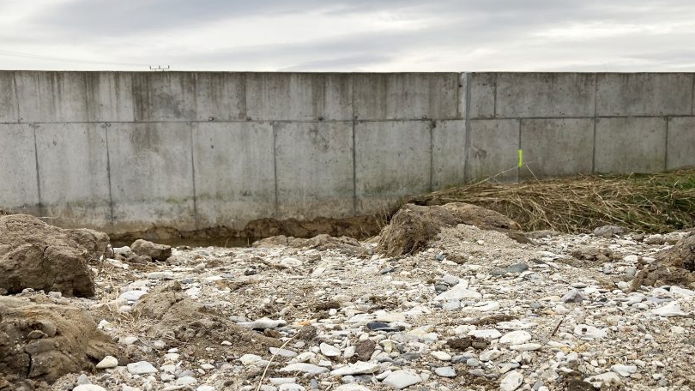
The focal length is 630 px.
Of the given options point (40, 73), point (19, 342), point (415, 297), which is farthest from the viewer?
point (40, 73)

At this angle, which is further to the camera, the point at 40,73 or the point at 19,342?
the point at 40,73

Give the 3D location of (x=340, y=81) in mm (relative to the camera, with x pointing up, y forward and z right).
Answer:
(1452, 8032, -91)

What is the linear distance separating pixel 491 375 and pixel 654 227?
15.2ft

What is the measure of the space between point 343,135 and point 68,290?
451cm

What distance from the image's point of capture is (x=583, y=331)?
10.6 ft

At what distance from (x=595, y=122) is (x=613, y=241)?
10.8 ft

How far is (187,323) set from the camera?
3.46m

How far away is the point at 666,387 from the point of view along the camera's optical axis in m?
2.63

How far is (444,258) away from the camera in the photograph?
16.4 feet

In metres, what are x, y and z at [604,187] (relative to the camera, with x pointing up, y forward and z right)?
(0.10, 7.68, 3.15)

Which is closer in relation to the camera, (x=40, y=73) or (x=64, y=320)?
(x=64, y=320)

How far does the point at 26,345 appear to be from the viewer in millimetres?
2835

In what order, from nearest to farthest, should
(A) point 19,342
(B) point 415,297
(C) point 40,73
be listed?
1. (A) point 19,342
2. (B) point 415,297
3. (C) point 40,73

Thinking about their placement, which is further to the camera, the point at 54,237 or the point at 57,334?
the point at 54,237

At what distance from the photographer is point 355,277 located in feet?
15.7

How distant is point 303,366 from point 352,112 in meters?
5.46

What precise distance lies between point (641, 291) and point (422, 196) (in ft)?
14.4

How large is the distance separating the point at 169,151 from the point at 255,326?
15.9 feet

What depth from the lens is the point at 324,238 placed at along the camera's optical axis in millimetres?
6149

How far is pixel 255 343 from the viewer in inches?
130

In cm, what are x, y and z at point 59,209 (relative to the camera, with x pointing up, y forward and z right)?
(-17, 791, -353)

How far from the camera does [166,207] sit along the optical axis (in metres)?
7.99
